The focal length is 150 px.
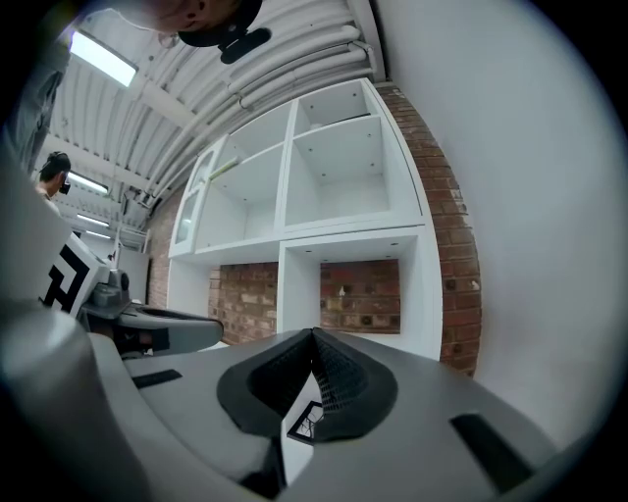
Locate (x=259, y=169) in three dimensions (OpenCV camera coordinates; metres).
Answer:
(-0.209, -0.320, 0.496)

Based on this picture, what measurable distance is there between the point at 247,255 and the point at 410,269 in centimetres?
48.2

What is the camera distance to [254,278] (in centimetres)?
72.2

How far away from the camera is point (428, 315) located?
0.188 m

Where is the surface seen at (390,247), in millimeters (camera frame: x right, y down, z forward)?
(162, -13, 299)

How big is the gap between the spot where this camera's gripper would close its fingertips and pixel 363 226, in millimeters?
203

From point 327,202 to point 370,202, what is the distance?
16.9cm

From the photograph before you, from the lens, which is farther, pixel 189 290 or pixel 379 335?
pixel 189 290

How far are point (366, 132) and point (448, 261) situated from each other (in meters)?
0.520

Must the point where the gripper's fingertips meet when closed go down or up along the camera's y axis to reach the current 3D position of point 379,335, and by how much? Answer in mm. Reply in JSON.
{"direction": "down", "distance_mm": 195}

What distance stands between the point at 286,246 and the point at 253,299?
0.525 meters

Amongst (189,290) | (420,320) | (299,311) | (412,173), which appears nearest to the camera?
(420,320)

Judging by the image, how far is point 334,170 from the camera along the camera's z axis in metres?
0.510

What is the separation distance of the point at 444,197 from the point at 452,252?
233 millimetres

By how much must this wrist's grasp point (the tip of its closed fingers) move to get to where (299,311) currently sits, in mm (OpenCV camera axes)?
(-30, 88, 241)

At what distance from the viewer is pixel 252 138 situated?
63.8cm

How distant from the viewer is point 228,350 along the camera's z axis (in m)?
0.064

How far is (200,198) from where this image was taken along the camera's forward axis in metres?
0.508

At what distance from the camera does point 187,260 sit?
0.606 m

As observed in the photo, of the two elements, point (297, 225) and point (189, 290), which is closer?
point (297, 225)

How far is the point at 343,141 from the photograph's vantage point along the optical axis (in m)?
0.385

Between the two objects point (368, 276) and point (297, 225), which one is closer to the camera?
point (297, 225)

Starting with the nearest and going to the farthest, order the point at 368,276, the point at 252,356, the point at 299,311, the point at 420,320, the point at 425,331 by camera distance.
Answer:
the point at 252,356
the point at 425,331
the point at 420,320
the point at 299,311
the point at 368,276

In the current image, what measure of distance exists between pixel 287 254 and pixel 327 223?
10.8 cm

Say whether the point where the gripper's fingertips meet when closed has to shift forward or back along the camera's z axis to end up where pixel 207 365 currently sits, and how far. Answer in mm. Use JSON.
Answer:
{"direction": "back", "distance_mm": 61}

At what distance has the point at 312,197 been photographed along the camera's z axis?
19.52 inches

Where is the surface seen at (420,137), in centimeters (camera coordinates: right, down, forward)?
(54.6, -60.1, 55.1)
